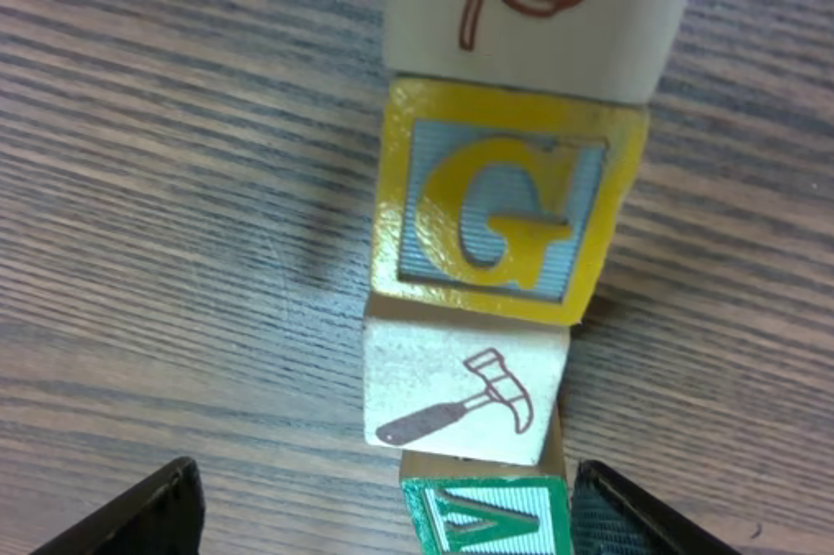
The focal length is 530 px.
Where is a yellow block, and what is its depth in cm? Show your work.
Location: (532, 133)
Endpoints: (380, 184), (614, 219)
Span in pixels = sqrt((614 - 380)^2 + (219 - 184)^2) = 237 px
Physical span: about 2.8 cm
Distance from the camera = focal length * physical span / span in pixels = 530 * 2.8 / 237 = 6.3 cm
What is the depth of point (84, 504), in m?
0.183
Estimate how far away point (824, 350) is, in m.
0.102
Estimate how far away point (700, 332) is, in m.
0.104
